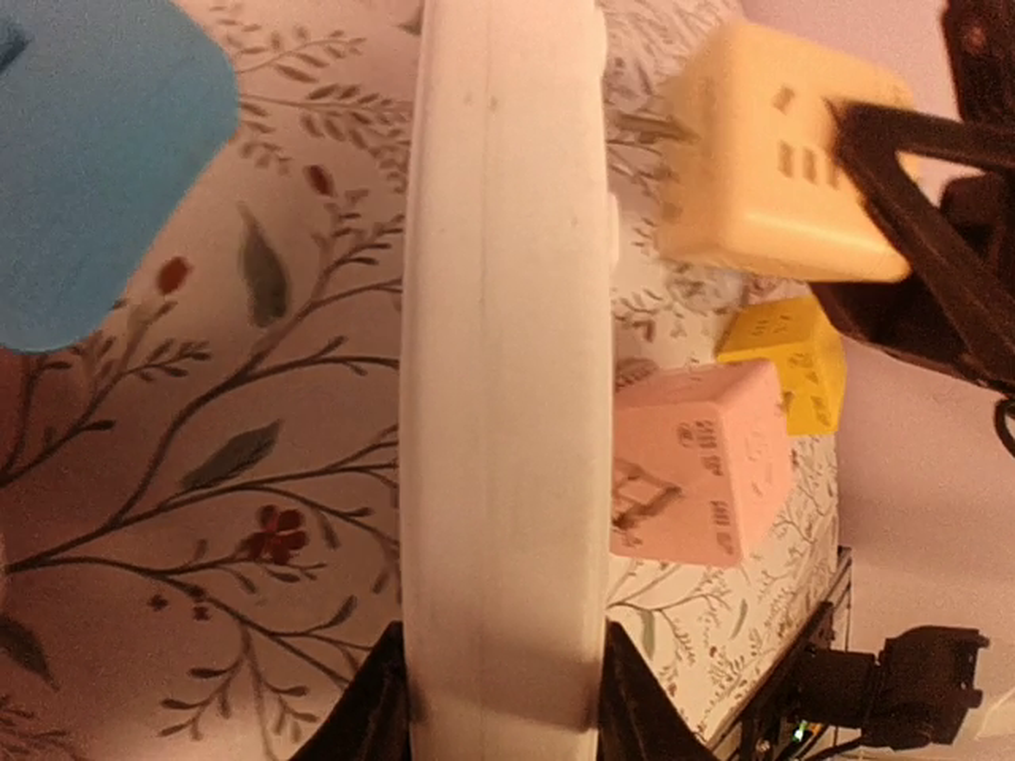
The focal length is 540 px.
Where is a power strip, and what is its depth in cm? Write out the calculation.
Location: (505, 397)
Edges: (400, 380), (611, 380)
Apparent span = 611 − 400 = 211 px
Physical span ≈ 3.0 cm
Distance = focal length × physical span / apparent span = 540 × 3.0 / 211 = 7.7 cm
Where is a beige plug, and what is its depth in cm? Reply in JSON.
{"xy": [763, 160], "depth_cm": 10.0}
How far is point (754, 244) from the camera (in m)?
0.105
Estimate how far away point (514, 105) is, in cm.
7.6
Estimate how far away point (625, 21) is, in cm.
27.0
